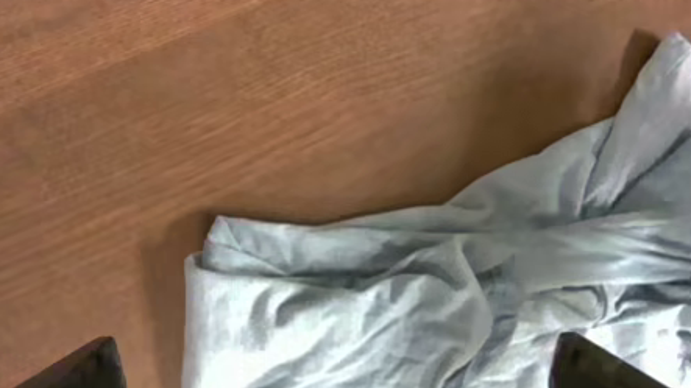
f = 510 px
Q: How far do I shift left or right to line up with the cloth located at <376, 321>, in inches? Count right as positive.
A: 0.9
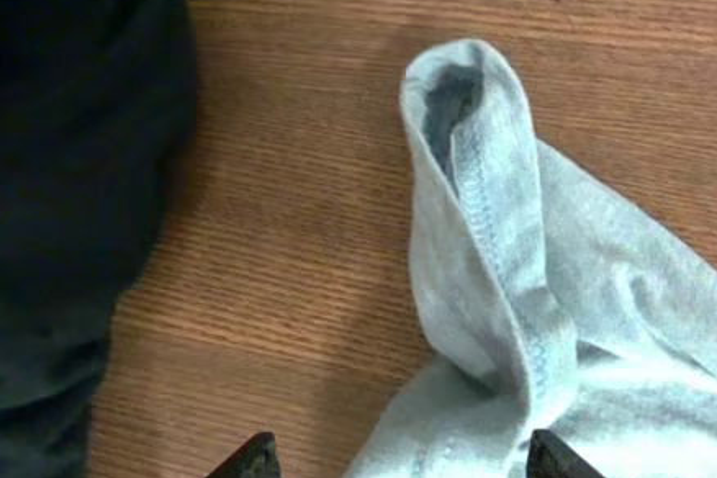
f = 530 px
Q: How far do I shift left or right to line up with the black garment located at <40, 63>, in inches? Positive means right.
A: -4.1
